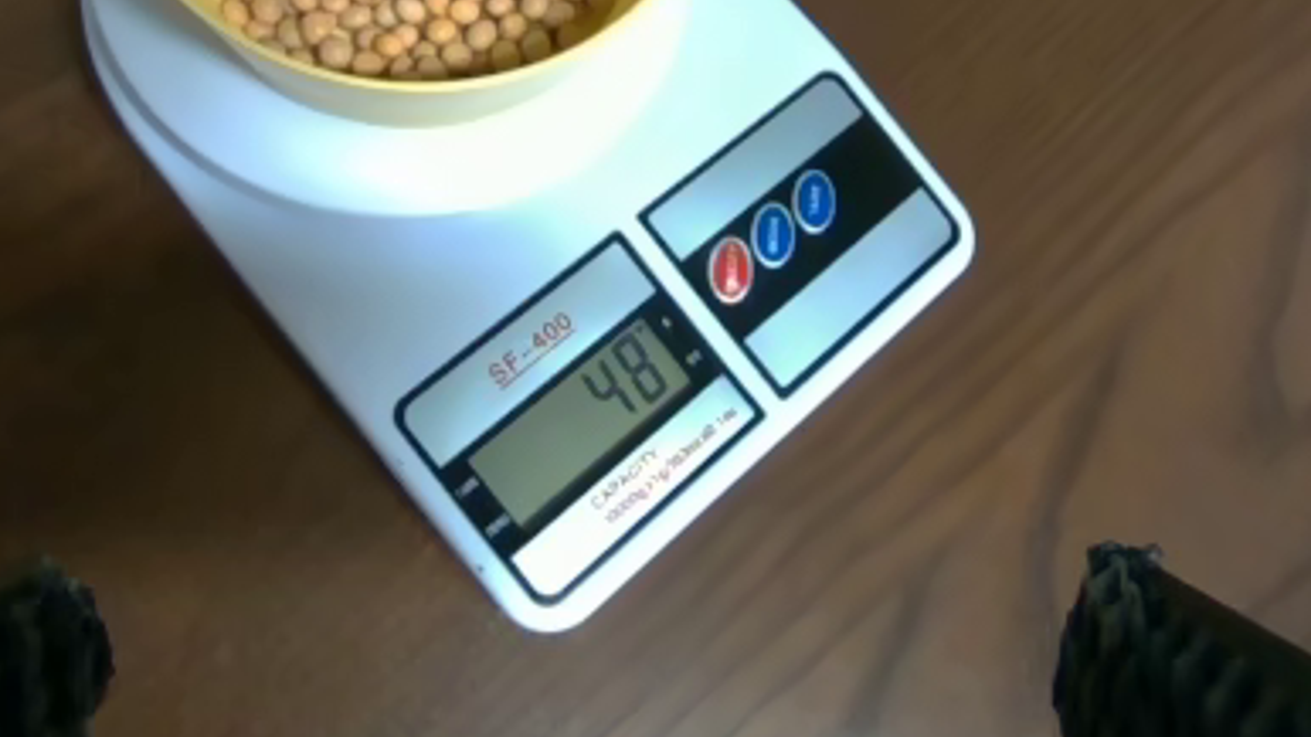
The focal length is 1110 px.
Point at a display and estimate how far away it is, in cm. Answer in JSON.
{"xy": [626, 385], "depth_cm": 25.4}
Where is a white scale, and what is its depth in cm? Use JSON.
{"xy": [579, 283], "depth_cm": 25.7}
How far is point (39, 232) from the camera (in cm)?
26.4
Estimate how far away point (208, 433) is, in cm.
25.4
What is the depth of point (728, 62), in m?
0.283
